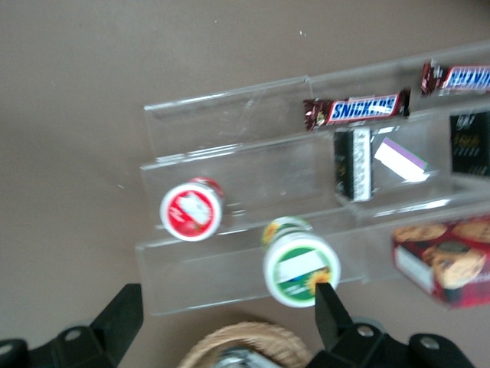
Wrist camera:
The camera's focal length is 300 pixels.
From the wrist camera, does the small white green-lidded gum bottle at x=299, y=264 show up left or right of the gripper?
right
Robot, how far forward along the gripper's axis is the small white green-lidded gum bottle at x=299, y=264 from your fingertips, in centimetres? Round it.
7 centimetres
